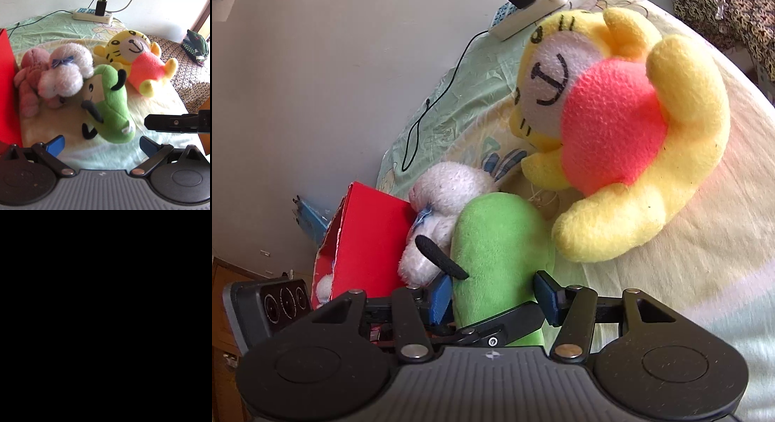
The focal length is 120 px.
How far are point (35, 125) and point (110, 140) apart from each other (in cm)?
13.5

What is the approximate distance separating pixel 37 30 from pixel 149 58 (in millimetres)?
396

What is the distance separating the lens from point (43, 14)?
40.2 centimetres

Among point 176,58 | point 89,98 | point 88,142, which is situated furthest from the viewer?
point 176,58

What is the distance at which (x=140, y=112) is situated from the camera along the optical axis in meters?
0.25

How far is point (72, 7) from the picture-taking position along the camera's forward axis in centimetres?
43.8

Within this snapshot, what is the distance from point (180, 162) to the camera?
2.44 inches

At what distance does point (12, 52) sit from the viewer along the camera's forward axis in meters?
0.18

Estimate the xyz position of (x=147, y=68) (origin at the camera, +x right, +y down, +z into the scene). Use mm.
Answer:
(86, -75, 228)

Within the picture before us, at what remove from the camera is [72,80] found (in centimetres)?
14.8

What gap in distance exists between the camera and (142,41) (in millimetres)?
243

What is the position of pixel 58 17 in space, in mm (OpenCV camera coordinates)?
(-199, -378, 393)

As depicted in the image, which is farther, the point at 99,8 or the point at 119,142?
the point at 99,8

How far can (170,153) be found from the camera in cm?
8.0

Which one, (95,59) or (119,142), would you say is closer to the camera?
(119,142)

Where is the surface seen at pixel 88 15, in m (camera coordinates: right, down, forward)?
(-0.065, -0.361, 0.382)

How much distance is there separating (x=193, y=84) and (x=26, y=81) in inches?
31.40

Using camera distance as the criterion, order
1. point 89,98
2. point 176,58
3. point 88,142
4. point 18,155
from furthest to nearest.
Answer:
point 176,58 → point 88,142 → point 89,98 → point 18,155

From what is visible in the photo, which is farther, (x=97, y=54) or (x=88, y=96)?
(x=97, y=54)

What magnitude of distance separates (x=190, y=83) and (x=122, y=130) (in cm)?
66.0

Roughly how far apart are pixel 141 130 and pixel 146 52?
168mm

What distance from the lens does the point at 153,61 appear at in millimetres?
231

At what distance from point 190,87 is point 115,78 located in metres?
0.61
